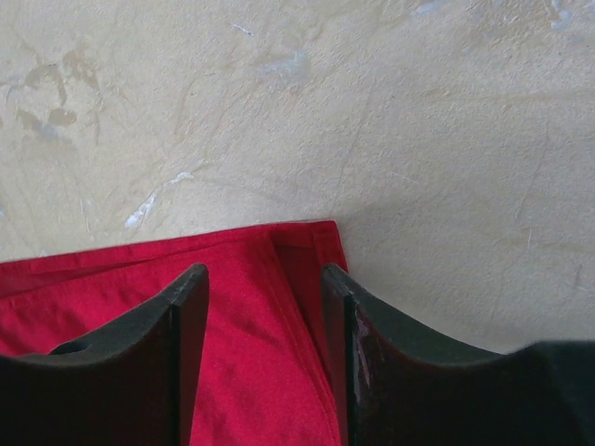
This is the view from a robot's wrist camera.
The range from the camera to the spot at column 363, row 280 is 6 in.
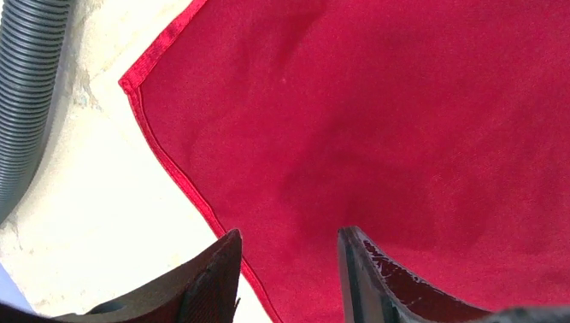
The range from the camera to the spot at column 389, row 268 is 4 in.
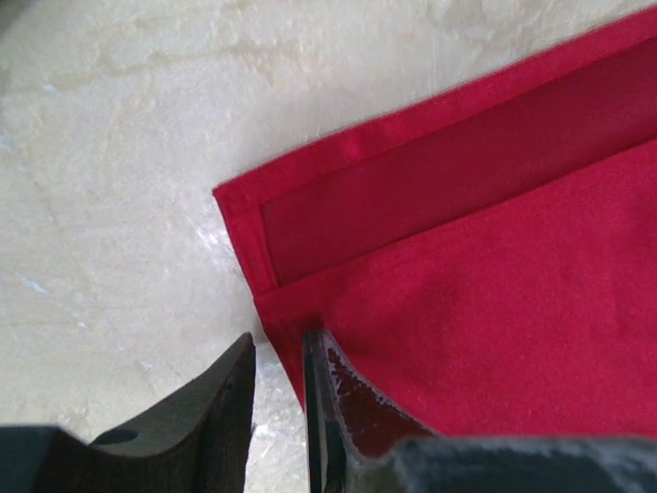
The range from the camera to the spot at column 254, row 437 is 6 in.
